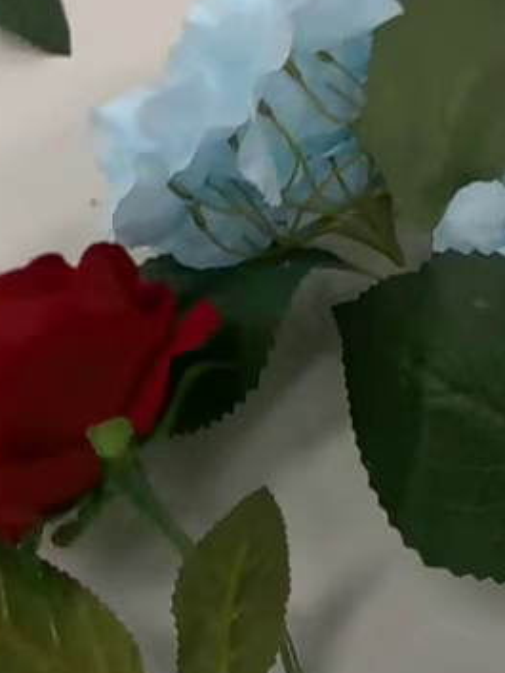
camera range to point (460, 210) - 216 mm
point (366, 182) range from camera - 255 mm
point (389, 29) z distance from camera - 220 mm
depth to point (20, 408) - 194 mm
